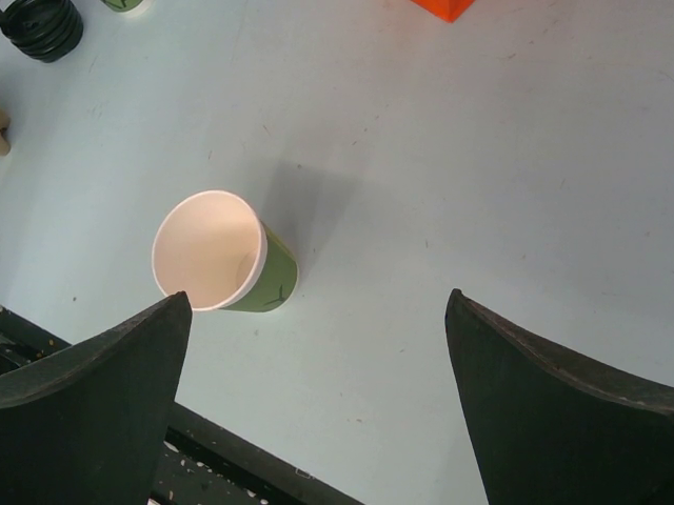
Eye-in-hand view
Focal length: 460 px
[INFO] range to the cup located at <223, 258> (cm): 40.1
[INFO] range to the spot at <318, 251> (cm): 41.2
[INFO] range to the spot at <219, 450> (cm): 39.4
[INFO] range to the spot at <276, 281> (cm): 35.3
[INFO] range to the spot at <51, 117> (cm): 56.0
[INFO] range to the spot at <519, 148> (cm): 38.4
